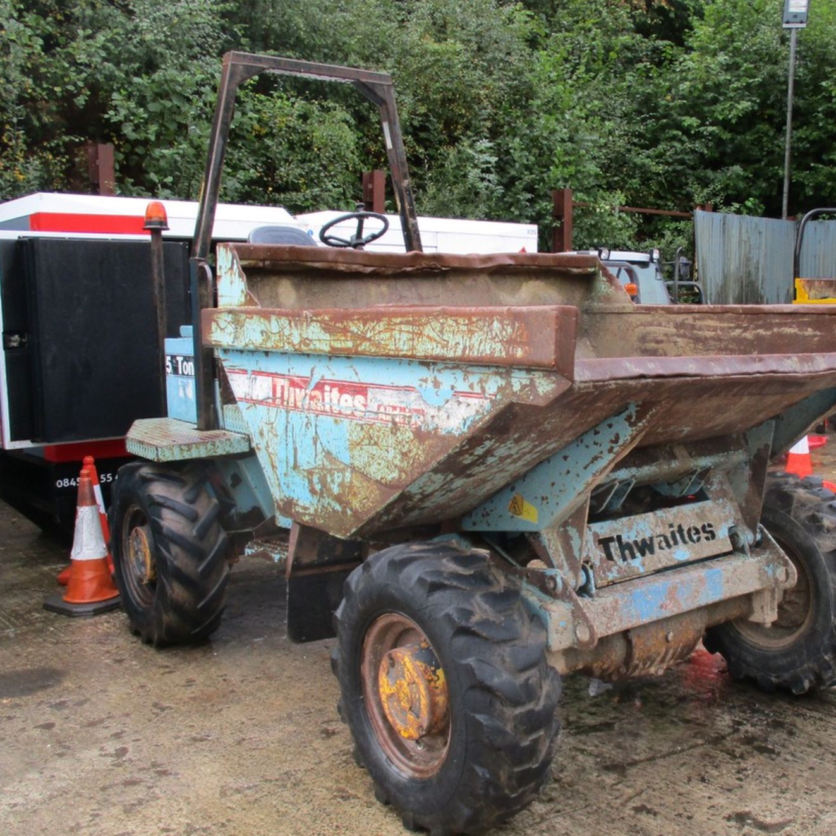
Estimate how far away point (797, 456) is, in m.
6.39
